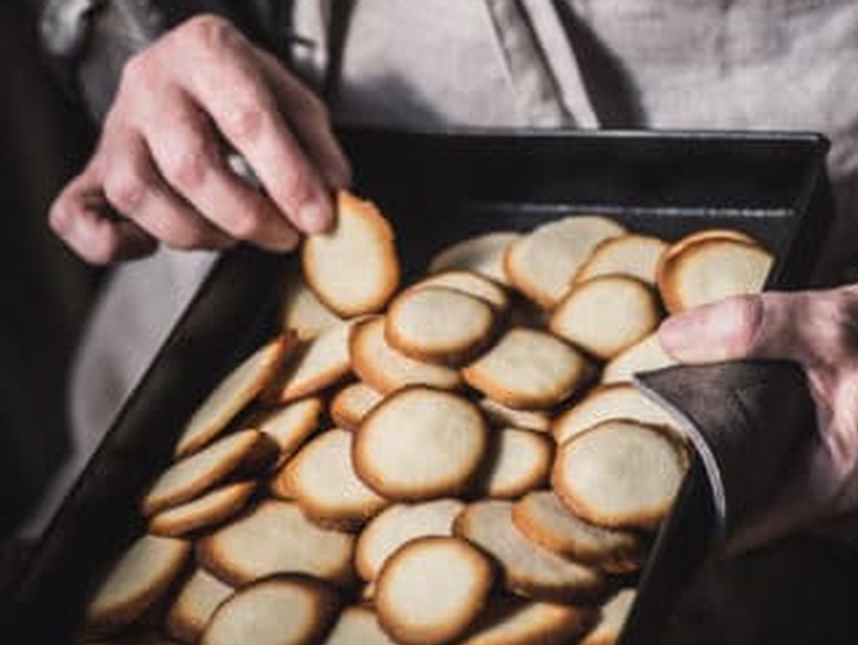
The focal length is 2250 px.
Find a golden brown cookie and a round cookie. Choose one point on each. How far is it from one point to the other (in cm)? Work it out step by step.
Golden brown cookie: at (275, 547), depth ≈ 85.5 cm
Round cookie: at (270, 625), depth ≈ 81.7 cm
Gap across the image ≈ 2.2 cm
Depth gap = 85.5 - 81.7 = 3.8 cm
Total distance = sqrt(gap across the image^2 + depth gap^2) = sqrt(2.2^2 + 3.8^2) = 4.4 cm
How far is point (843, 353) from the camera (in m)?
0.880
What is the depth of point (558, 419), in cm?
90.2
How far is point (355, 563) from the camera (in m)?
0.853
